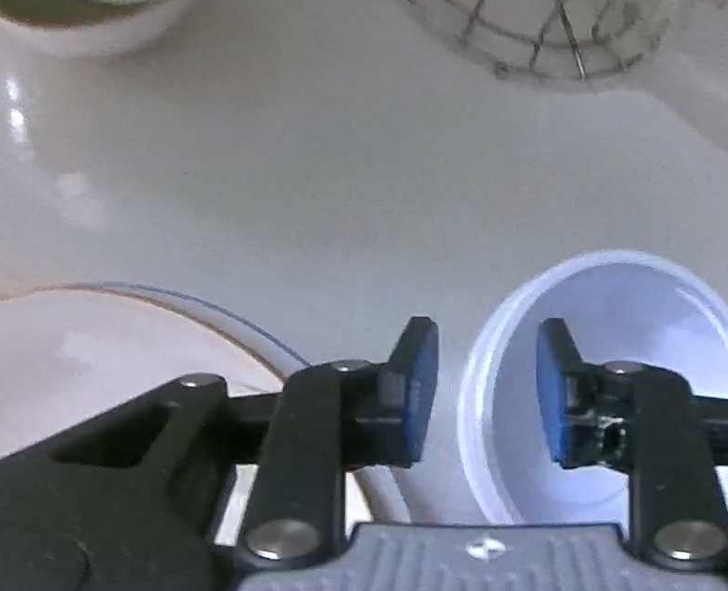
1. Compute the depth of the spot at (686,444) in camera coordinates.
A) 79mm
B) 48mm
A)
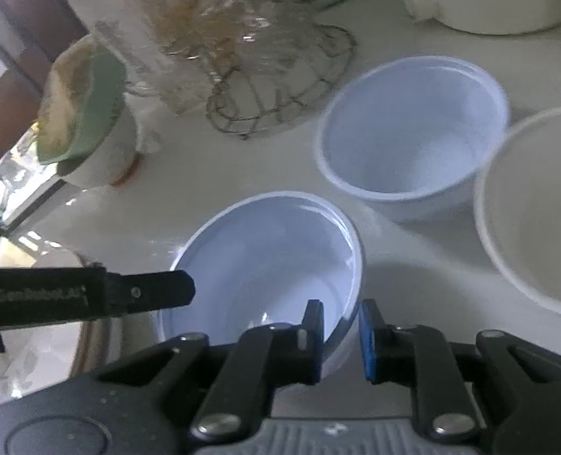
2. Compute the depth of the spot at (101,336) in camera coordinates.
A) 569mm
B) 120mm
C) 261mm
C)
